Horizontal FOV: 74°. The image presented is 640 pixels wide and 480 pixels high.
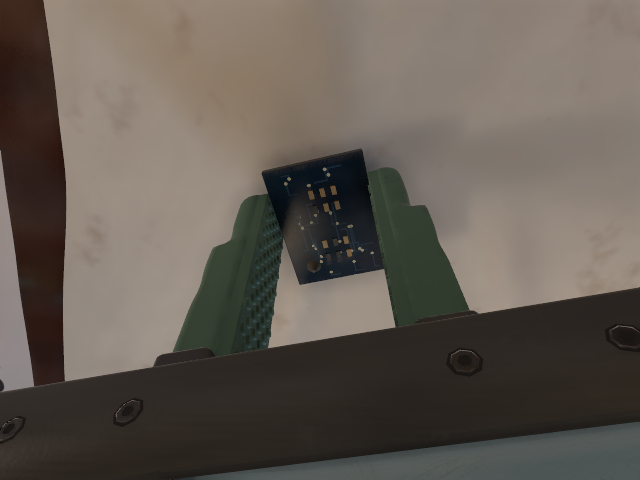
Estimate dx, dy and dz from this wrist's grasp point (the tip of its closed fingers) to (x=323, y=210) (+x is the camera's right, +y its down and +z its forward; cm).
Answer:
(0.0, 0.2, -0.1)

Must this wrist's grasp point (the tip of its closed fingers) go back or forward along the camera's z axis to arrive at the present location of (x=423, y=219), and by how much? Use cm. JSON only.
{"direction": "back", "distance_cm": 4.1}

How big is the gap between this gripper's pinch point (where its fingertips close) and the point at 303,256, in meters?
0.02

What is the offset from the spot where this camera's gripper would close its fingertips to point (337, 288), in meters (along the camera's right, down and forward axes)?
(0.007, 0.035, 0.043)

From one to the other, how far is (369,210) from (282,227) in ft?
0.11

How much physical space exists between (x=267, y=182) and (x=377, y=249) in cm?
4.9

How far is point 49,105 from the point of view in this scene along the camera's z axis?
15.1 cm

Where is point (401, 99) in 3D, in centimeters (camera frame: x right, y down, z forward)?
(2.9, -5.0, 14.9)

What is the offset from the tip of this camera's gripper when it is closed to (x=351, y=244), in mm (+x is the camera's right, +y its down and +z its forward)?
(11, 14, 7)

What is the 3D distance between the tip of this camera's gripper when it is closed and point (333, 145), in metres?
0.02

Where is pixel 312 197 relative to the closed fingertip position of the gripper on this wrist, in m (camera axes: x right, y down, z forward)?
(-0.004, -0.003, -0.005)

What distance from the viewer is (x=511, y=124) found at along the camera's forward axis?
0.15m

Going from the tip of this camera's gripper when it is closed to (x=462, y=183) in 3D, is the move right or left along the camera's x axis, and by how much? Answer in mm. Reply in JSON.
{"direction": "right", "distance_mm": 55}

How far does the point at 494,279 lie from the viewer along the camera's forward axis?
0.19 meters

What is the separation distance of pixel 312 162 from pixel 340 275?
4.9 centimetres

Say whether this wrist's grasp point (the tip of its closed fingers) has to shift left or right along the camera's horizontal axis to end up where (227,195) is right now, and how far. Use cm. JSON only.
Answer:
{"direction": "left", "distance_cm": 3.8}

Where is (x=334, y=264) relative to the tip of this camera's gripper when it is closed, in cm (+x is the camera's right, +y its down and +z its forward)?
(0.4, 2.2, 1.2)

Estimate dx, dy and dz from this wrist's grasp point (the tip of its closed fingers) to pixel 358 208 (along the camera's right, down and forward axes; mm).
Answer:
(12, 1, -2)

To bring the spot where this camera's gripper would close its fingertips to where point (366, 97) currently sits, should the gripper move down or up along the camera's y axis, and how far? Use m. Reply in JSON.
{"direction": "up", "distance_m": 0.038}

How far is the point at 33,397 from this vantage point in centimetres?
7.2
